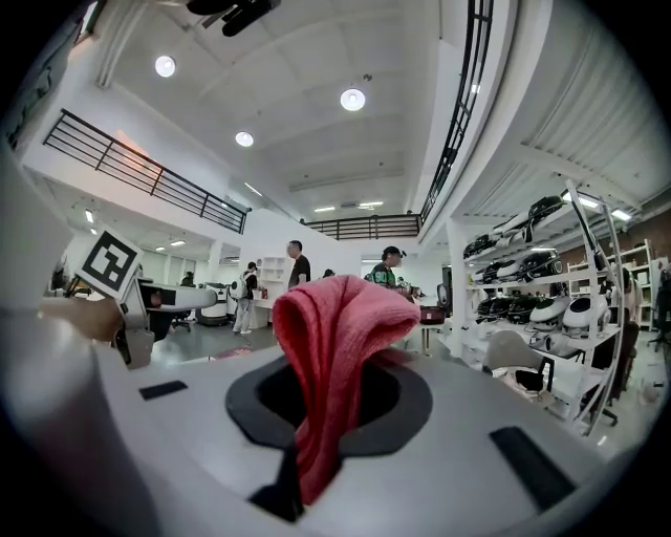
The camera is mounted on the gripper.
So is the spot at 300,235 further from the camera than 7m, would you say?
Nope

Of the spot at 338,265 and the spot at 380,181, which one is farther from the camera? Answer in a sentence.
That would be the spot at 380,181.

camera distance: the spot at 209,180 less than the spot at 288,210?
Yep

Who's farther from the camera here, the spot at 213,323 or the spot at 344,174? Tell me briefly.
The spot at 344,174, I'd say.

